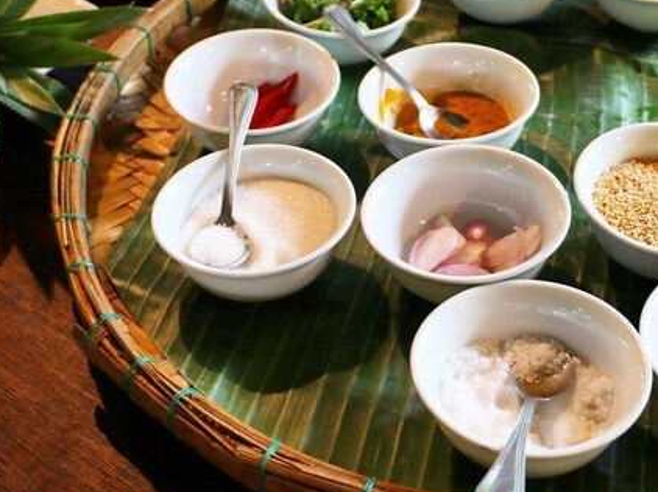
Width across the white ceramic bowl at pixel (535,318), please. (in centimeters) Round it. Number only. -> 12
What is the real-world size of the bowl of shallot at pixel (463,218) at its longest in centimeters? Round it. Number only. -> 12
How far away from the viewer does the bowl of shallot at pixel (463,218) sit in centimeters? Round it. Number only. -> 88
